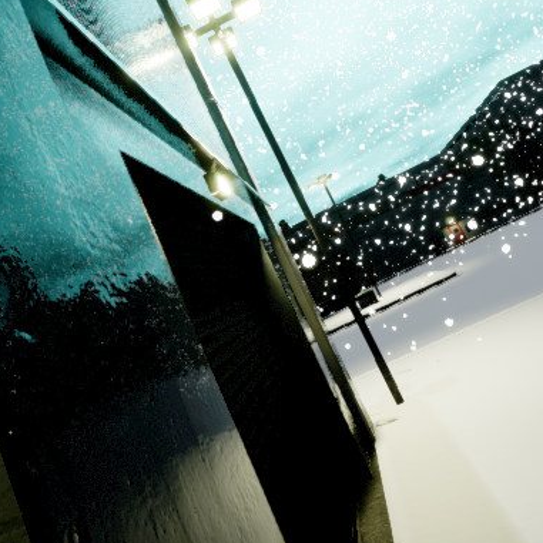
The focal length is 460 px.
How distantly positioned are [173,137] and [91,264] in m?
3.00

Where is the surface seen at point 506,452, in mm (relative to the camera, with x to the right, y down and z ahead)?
(3048, 2294, 6232)

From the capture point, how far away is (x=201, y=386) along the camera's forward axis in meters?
2.64

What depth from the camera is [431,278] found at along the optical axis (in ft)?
104

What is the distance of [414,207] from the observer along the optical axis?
55973mm

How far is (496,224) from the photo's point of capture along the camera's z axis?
5458cm

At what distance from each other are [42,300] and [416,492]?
6.32 meters

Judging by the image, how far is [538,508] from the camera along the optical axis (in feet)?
16.3

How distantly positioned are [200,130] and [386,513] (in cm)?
600

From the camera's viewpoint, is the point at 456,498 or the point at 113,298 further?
the point at 456,498

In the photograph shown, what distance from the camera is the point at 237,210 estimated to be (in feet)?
22.3

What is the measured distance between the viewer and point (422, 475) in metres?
6.71

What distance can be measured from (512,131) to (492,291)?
50944 mm

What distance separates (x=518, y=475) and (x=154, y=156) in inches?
215

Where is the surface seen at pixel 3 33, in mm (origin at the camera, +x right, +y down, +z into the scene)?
(-1046, -933, 1680)

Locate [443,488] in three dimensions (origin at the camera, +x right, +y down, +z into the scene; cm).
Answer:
(219, 270, 615)

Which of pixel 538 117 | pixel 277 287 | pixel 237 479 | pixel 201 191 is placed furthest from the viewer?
pixel 538 117

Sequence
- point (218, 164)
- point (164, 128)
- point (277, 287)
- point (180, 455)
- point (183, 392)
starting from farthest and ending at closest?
point (277, 287), point (218, 164), point (164, 128), point (183, 392), point (180, 455)

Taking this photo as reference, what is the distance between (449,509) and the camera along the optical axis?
567cm

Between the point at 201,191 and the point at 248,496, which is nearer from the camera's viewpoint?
the point at 248,496

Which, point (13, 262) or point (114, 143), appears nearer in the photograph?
point (13, 262)

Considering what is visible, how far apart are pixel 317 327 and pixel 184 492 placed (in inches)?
288

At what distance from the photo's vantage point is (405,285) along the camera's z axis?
35.3 meters
